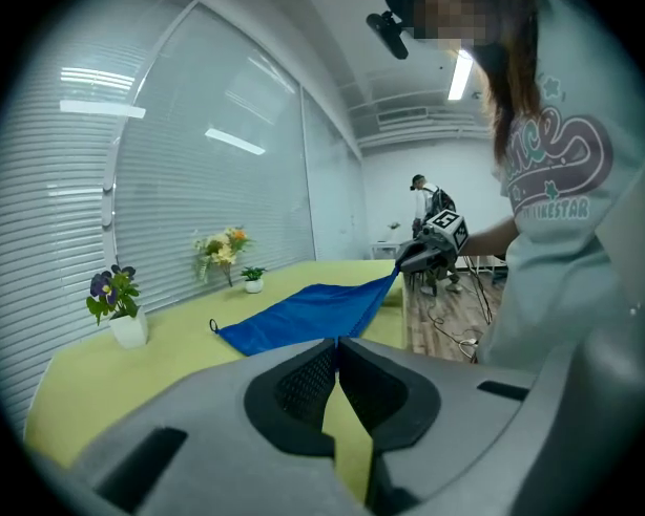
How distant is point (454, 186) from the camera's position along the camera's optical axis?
7.606 ft

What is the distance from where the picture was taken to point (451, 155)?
2218 mm

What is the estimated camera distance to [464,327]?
109.9cm

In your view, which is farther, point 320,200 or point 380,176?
point 380,176

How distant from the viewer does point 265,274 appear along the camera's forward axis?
76.7cm

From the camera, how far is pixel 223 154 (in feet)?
1.820

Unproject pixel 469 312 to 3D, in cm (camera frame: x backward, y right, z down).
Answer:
(-131.2, 161.8, 60.2)

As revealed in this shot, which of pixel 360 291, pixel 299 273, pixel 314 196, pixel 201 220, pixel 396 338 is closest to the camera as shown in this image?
pixel 396 338

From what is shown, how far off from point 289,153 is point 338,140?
1.273m

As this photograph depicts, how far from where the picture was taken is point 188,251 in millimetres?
465

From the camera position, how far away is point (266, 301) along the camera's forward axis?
0.416 m

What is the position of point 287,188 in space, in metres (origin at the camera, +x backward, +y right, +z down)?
(-0.945, -0.223, -0.440)

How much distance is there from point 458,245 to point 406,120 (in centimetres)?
313.5

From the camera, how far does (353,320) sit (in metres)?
0.274

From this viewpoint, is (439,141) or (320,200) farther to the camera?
(439,141)

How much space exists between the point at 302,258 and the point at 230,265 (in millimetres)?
515

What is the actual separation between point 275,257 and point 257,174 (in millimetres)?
449

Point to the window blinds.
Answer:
[74,179]
